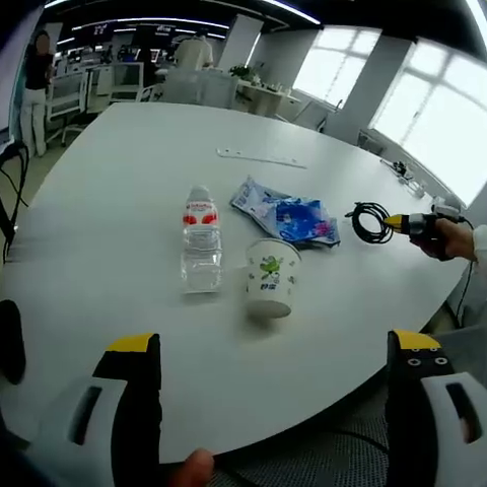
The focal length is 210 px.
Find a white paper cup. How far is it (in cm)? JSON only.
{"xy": [273, 259], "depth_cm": 24.8}
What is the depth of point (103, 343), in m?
0.15
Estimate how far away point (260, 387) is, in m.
0.19
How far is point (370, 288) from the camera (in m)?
0.36
